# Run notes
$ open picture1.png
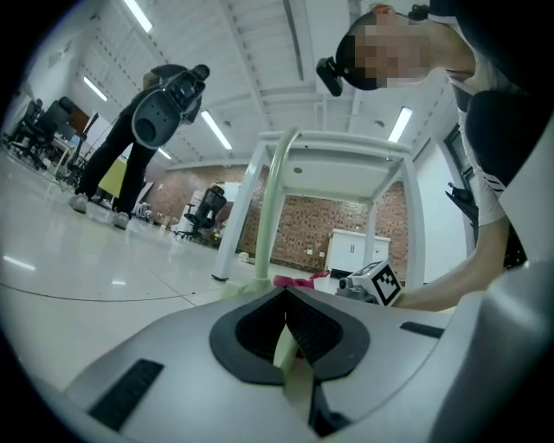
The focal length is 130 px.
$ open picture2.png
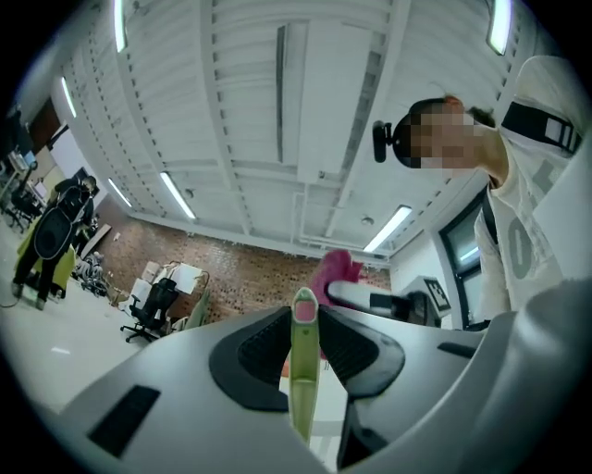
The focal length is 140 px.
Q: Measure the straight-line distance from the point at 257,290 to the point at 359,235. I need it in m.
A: 2.4 m.
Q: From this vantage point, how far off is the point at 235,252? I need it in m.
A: 2.9 m.
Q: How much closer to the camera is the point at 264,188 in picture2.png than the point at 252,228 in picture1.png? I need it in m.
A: 0.6 m.
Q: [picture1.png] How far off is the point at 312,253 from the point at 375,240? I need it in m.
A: 1.2 m.
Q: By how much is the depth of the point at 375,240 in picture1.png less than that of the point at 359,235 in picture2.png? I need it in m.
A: 0.9 m.
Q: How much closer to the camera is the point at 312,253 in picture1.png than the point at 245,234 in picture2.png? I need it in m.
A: 0.7 m.
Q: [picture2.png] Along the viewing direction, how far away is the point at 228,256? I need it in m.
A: 2.9 m.
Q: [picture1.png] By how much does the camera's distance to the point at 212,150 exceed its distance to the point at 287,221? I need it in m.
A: 1.0 m.
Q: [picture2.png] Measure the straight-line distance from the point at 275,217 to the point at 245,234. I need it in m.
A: 0.9 m.
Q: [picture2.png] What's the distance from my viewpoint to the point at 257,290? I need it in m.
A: 2.5 m.
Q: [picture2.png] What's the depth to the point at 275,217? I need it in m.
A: 2.9 m.
